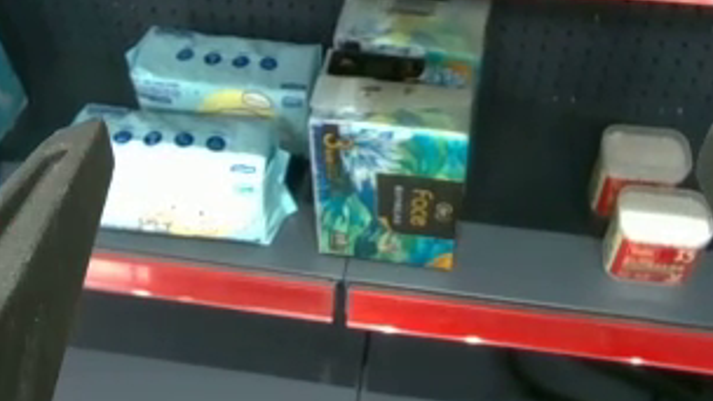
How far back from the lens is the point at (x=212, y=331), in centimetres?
107.9 centimetres
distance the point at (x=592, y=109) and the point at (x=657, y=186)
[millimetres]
136 millimetres
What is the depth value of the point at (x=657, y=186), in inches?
28.5 inches
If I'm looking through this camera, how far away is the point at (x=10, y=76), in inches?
33.1 inches
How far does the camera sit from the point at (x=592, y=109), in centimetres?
82.6 centimetres
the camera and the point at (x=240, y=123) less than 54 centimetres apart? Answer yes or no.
No
